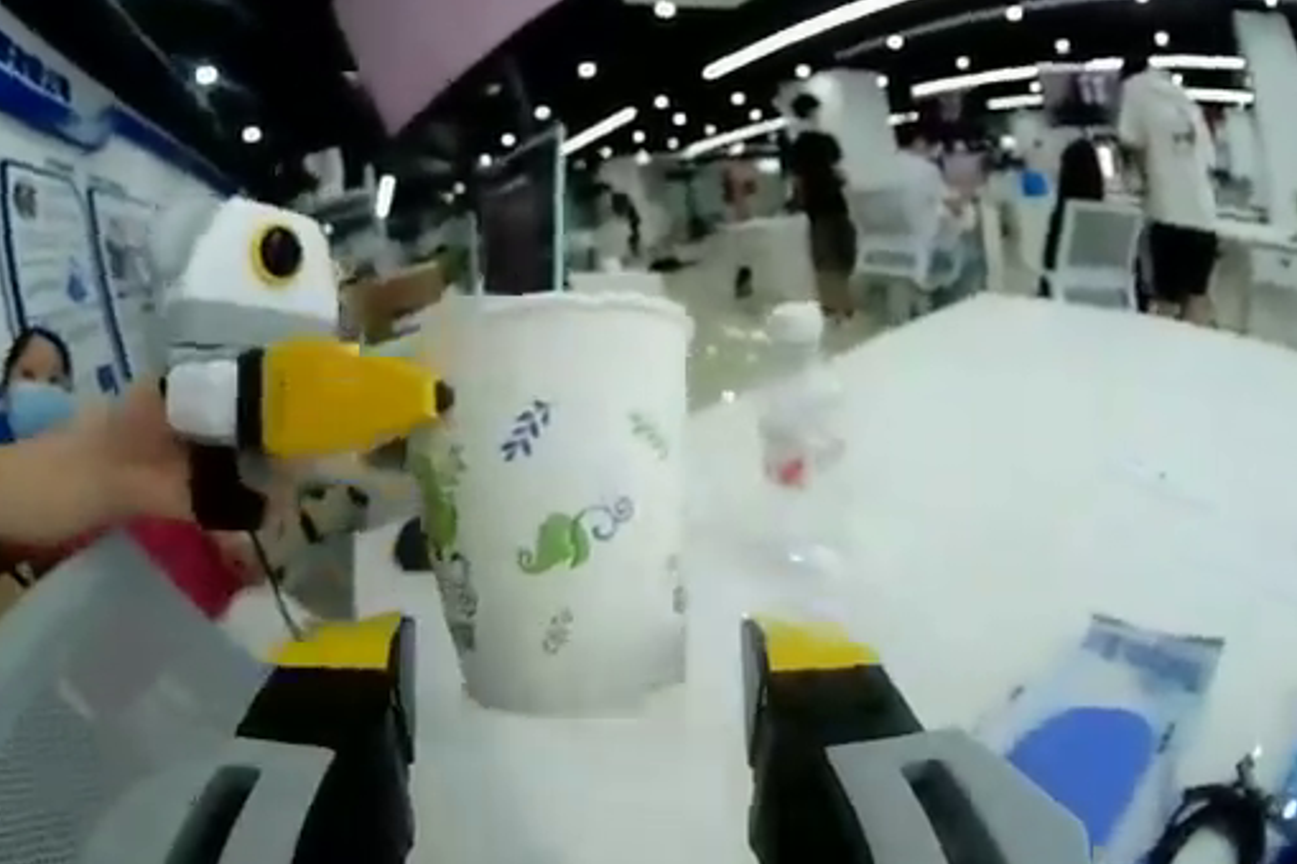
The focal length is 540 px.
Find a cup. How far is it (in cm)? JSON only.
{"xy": [549, 475], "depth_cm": 9.5}
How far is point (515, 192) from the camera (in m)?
0.742
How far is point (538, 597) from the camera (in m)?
0.093
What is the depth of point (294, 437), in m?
0.110
